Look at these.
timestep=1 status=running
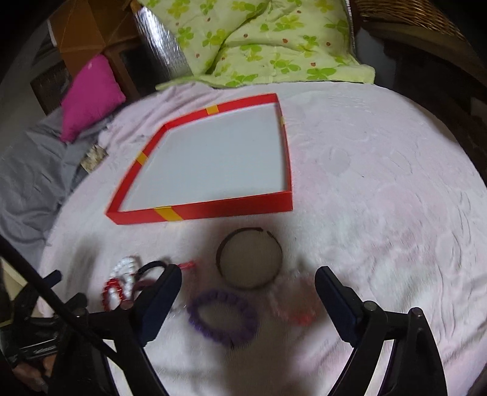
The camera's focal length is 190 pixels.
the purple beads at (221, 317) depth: 14.3 cm
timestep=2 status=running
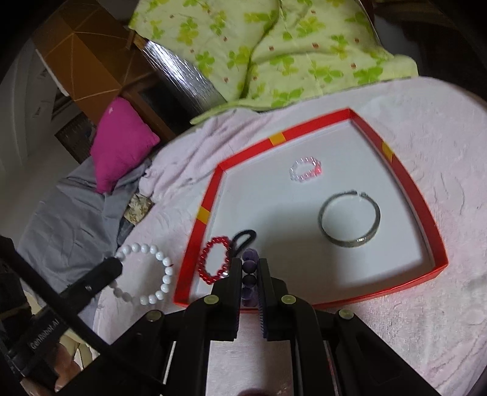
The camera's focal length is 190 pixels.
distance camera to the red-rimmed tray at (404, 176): 12.7 cm
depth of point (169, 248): 32.7 cm
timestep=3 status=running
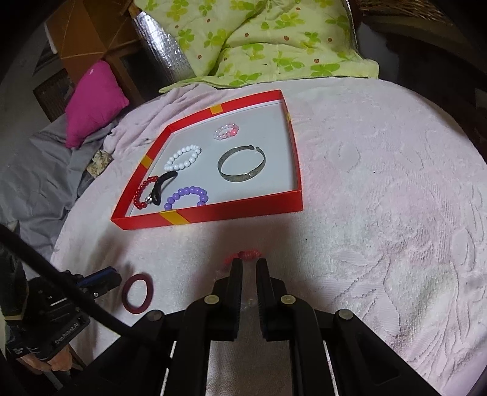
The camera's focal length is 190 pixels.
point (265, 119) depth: 28.7 cm
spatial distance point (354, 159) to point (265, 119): 16.7 cm
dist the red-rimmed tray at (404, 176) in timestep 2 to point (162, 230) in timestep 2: 43.5 cm
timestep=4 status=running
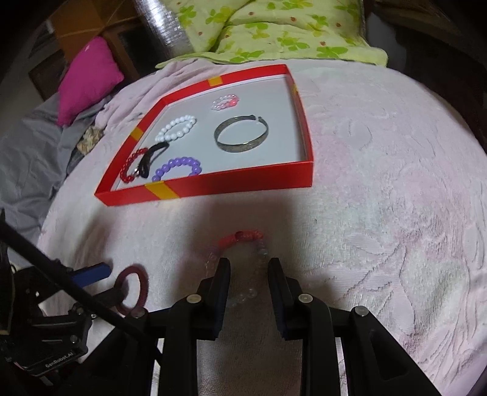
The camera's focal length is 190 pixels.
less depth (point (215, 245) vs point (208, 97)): point (215, 245)
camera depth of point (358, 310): 6.6 cm
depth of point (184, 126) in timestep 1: 37.2 cm
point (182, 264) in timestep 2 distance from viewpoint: 22.2 cm
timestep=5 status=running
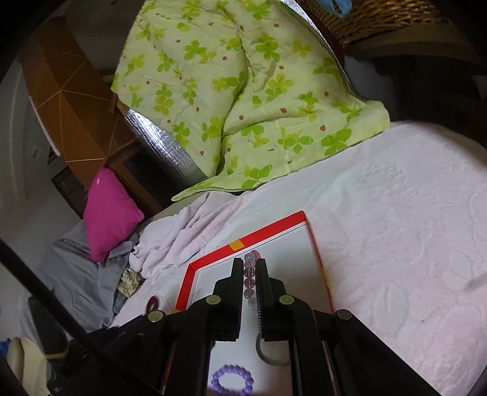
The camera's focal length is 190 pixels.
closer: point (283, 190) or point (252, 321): point (252, 321)
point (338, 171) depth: 36.3 cm
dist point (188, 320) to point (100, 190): 91.4 cm
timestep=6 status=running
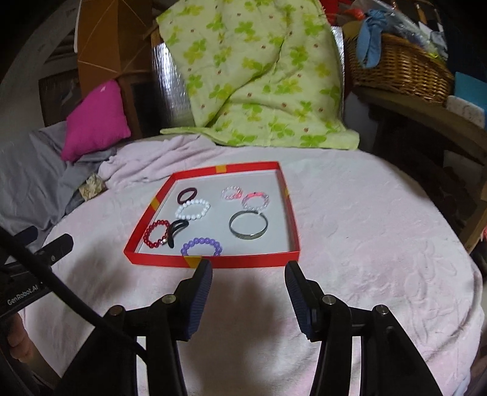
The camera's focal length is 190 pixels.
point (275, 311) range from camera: 19.5 cm
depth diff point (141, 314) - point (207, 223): -24.7 cm
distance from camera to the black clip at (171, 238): 28.0 cm
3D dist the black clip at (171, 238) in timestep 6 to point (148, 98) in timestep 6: 98.5 cm
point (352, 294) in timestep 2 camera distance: 12.3 cm
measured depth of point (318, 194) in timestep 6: 36.7 cm
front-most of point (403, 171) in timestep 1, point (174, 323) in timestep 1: point (174, 323) in timestep 1
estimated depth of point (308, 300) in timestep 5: 20.3 cm
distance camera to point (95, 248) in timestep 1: 24.0 cm
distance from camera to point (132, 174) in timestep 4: 22.1 cm
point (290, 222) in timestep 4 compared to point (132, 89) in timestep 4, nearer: point (290, 222) in timestep 4
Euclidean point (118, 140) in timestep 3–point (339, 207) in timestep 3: 71.0 cm
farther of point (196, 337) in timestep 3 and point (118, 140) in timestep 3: point (118, 140) in timestep 3
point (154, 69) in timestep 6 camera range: 72.3 cm
